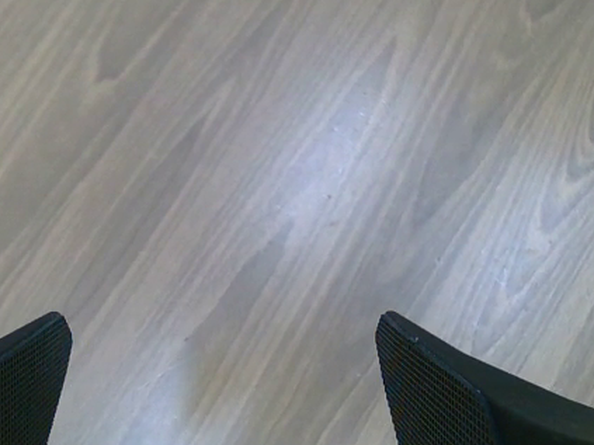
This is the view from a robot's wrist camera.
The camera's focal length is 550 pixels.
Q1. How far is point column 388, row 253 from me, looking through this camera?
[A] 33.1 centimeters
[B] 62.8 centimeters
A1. A

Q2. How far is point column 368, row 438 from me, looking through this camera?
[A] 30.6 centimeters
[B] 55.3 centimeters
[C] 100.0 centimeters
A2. A

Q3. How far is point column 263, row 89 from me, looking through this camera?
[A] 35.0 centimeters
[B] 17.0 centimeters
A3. A

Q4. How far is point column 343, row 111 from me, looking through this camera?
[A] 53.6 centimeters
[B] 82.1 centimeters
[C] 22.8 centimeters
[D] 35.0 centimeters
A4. D

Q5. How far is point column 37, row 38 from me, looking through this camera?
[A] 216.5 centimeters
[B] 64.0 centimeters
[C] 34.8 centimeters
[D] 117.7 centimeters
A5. C

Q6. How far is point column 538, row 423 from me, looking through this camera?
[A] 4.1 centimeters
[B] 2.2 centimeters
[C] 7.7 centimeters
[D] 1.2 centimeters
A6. C

